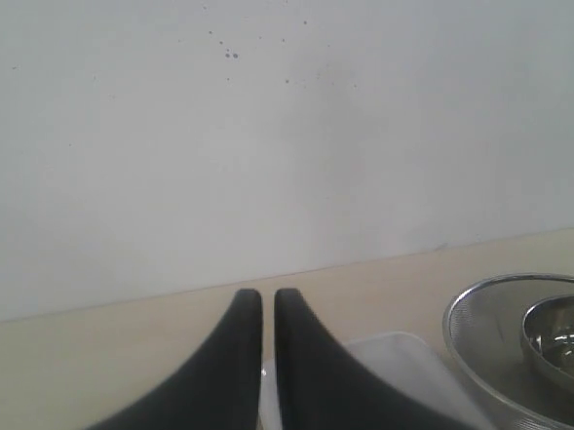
Query: to reach the white tray seen at (399, 356) the gripper should move how much each direction in its frame
Result: The move is 13.2 cm to the right, 24.1 cm down and 31.2 cm forward.
